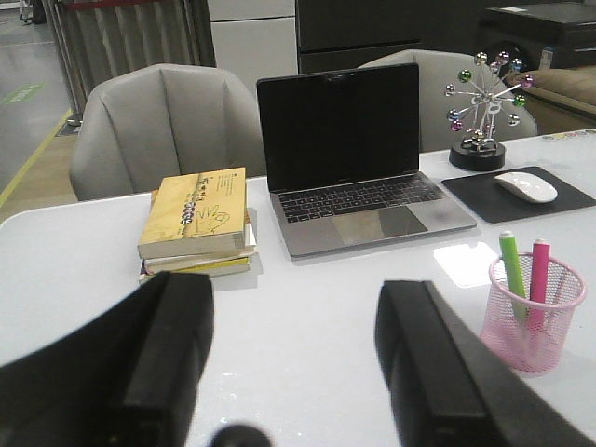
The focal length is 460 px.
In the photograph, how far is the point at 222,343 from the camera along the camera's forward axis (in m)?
0.545

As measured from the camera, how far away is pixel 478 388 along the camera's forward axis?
76mm

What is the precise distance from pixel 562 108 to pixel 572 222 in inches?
43.91

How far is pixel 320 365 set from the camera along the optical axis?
0.508 m

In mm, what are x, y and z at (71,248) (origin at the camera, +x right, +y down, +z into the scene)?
(-367, 73, 743)

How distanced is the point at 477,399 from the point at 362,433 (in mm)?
408

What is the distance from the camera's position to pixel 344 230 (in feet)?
2.377

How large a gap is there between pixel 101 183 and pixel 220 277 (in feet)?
1.748

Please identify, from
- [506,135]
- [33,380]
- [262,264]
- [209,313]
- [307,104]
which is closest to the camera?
[33,380]

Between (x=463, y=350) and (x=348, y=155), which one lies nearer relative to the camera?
(x=463, y=350)

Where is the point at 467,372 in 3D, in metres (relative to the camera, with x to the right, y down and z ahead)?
(0.030, 0.030, 0.080)

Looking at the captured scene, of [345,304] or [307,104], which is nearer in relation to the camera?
[345,304]

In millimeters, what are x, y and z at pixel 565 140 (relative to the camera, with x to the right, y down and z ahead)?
(589, -138, 1017)

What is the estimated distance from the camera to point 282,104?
31.67 inches

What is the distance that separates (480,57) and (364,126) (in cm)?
25.2

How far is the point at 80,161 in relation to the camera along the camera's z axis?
1.009 m

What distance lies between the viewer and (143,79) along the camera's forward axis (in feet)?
3.650

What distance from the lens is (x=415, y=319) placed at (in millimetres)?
96

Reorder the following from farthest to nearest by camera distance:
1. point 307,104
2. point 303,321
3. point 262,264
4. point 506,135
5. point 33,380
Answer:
point 506,135 > point 307,104 > point 262,264 > point 303,321 > point 33,380

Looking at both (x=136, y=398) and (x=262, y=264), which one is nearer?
(x=136, y=398)

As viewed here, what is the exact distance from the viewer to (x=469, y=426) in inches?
2.78

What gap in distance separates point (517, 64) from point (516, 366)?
605 mm

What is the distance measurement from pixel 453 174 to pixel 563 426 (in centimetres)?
88.1
